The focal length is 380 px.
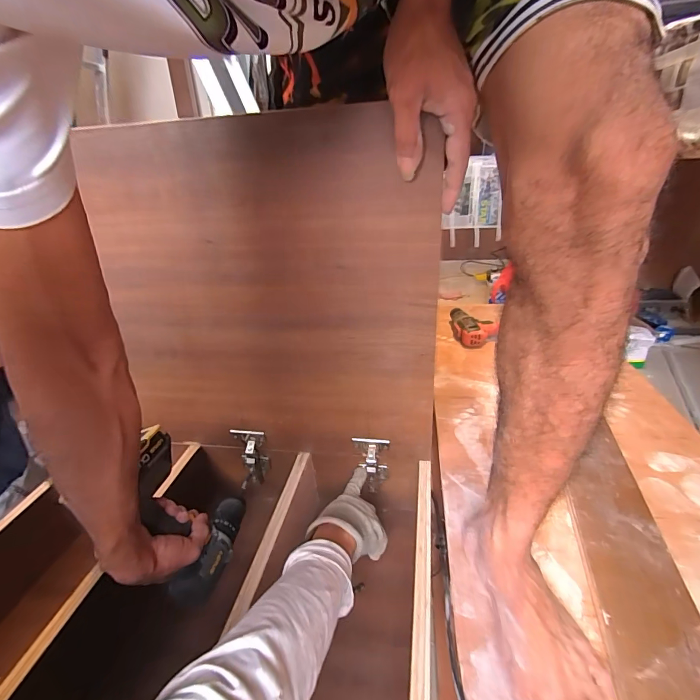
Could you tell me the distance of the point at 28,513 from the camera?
61.6cm

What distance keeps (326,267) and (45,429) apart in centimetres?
30.1

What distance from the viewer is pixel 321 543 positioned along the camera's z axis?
1.424ft

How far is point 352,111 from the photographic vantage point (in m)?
0.38

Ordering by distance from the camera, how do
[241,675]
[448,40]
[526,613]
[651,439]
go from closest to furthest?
[241,675] < [448,40] < [526,613] < [651,439]

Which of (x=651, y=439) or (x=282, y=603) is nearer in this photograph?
(x=282, y=603)

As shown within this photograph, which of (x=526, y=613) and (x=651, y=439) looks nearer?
(x=526, y=613)

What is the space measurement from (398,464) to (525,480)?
0.30 m

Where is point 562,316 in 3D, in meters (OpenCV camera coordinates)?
(0.155, -0.024, 0.276)

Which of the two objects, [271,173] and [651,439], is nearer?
[271,173]

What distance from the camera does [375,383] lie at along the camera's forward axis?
55.4 centimetres

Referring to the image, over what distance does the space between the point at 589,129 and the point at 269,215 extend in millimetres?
310

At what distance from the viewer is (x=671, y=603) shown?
1.335 ft

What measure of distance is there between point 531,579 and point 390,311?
33.3 cm

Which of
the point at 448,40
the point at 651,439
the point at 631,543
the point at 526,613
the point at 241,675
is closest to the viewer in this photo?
the point at 241,675

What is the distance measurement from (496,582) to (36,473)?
79.8 centimetres

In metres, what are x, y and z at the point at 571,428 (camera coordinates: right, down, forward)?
(0.186, 0.067, 0.314)

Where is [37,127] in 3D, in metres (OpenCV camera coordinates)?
(-0.157, -0.111, 0.200)

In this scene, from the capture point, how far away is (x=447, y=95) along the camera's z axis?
320 mm

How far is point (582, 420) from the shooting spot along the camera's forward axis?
1.009ft

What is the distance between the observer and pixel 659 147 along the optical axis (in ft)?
0.67

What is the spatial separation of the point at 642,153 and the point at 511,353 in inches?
6.50

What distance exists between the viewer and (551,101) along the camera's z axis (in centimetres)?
23.0
